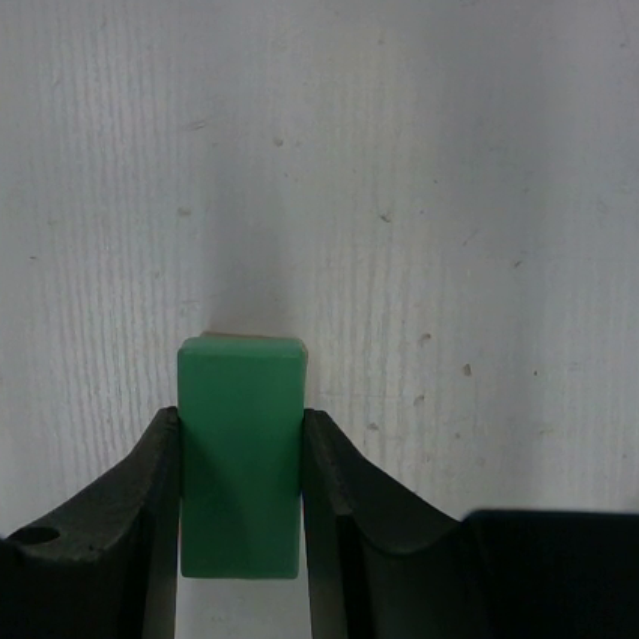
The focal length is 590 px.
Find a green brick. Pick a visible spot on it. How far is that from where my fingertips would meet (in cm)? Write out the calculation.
Where the fingertips would meet: at (248, 408), depth ≈ 14.9 cm
Green brick: at (239, 384), depth ≈ 13.8 cm
Ahead = object depth - fingertip depth = 13.8 - 14.9 = -1.1 cm
Right of the fingertips ≈ -0.2 cm
Down from the fingertips ≈ -0.7 cm
Distance = √(ahead² + right² + down²) = √((-1.1)² + (-0.2)² + (-0.7)²) = 1.3 cm
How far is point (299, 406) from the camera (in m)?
0.139
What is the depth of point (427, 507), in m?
0.084
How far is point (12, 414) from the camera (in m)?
0.172
